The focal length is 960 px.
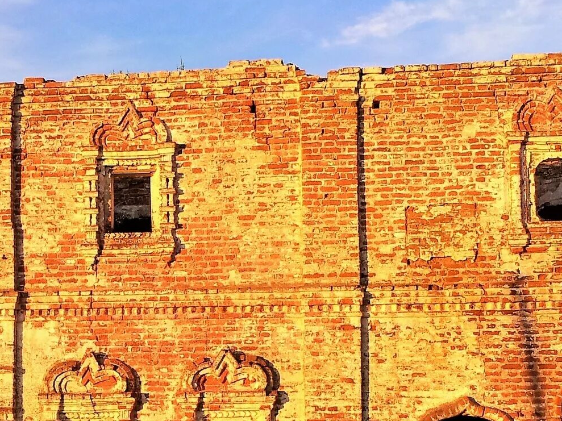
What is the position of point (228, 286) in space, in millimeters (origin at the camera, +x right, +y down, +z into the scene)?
(-648, 935, 11884)

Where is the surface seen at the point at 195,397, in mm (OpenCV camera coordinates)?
(-1033, 2285, 11557)

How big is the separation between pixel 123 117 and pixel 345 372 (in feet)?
14.0

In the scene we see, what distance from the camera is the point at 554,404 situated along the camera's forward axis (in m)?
11.7

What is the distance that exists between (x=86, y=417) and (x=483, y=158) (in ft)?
19.2

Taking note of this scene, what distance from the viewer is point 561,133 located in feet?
40.8

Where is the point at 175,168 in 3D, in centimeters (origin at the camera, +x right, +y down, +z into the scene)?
(-134, -53, 1222)

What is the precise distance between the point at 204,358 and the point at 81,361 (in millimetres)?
1540

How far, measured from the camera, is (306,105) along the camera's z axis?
12237 mm

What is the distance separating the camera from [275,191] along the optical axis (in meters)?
12.2

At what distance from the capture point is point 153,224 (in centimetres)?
1212

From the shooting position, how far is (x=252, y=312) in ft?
38.9

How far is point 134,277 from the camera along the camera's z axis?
11.9 m

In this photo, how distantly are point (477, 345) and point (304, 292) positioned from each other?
85.4 inches

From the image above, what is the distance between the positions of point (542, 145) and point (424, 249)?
194 cm

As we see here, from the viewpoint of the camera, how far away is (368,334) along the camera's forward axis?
11.8 metres

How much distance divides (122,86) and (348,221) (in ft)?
11.0

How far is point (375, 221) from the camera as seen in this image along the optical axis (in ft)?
39.7
